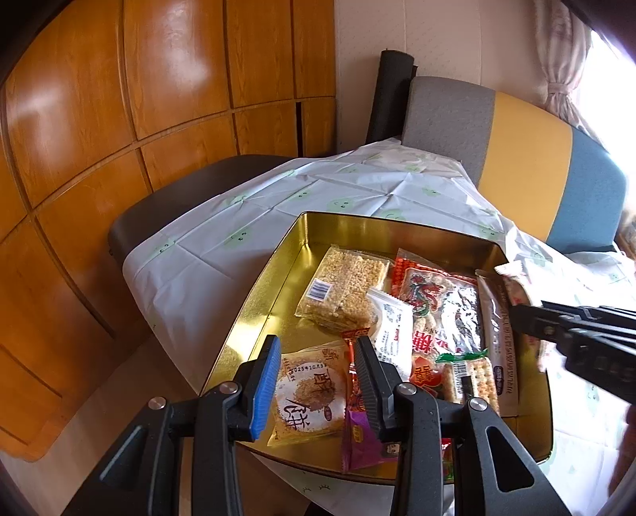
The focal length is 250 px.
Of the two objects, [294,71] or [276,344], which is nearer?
[276,344]

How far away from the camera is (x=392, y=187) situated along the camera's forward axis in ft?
1.572

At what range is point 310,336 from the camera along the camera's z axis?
23.5 cm

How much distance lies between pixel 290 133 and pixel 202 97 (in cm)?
51.1

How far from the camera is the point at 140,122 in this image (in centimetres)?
46.6

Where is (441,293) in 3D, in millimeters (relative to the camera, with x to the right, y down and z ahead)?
(134, 17, 237)

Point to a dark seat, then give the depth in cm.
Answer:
(179, 190), 56.4 cm

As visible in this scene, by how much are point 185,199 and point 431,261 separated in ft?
1.763

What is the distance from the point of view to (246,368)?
90 mm

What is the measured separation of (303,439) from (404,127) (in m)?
1.113

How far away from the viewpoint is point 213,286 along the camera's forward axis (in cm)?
29.3

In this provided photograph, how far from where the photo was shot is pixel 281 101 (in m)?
0.872

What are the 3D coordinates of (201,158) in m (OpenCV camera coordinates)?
(-0.400, -0.417, 0.714)

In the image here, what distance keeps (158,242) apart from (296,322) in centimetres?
31.3

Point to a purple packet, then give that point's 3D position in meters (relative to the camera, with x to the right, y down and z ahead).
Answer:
(362,441), at (0.031, 0.109, 0.133)

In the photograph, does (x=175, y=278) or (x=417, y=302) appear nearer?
(x=417, y=302)

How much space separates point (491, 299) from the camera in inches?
8.71

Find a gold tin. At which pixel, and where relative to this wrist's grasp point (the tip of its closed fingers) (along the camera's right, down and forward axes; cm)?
(254, 302), offset (-5.6, -1.2, 9.0)

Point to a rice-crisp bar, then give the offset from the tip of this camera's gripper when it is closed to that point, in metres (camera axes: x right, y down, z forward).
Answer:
(344, 291), offset (0.029, -0.020, 0.117)

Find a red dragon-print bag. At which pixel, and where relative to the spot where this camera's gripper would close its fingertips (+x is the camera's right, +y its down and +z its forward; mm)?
[437,302], offset (126, -9, 98)

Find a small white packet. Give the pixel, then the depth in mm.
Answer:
(392,330), 189 mm

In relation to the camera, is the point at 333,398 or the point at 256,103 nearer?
the point at 333,398

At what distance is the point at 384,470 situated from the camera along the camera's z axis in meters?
0.137
